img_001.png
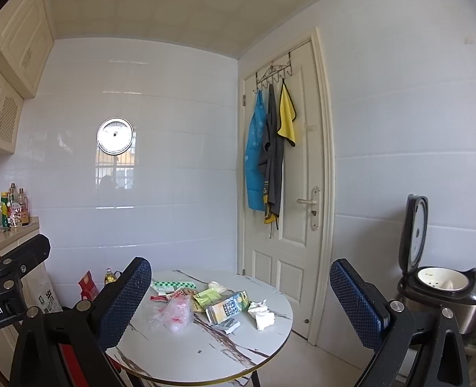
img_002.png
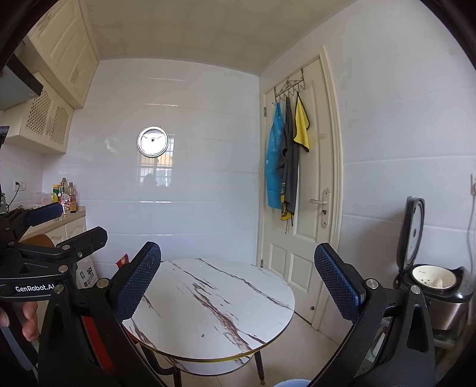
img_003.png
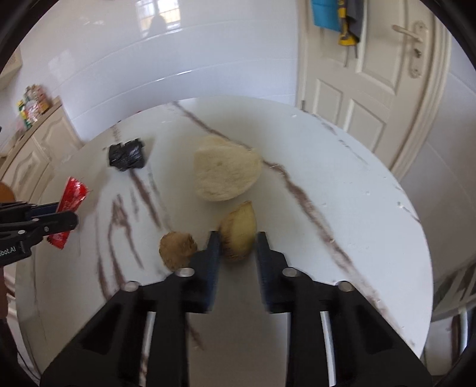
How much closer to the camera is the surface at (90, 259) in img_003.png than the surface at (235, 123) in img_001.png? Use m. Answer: 1.78 m
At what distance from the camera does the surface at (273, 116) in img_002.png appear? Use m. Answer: 1.62 m
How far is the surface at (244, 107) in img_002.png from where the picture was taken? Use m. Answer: 1.80 m
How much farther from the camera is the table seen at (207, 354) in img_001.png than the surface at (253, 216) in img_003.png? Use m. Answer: 0.22 m
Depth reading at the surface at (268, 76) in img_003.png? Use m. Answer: 1.10 m
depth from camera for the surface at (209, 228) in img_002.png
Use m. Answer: 1.71 m
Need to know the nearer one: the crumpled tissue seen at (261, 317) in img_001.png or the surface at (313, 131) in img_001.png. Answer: the crumpled tissue seen at (261, 317) in img_001.png
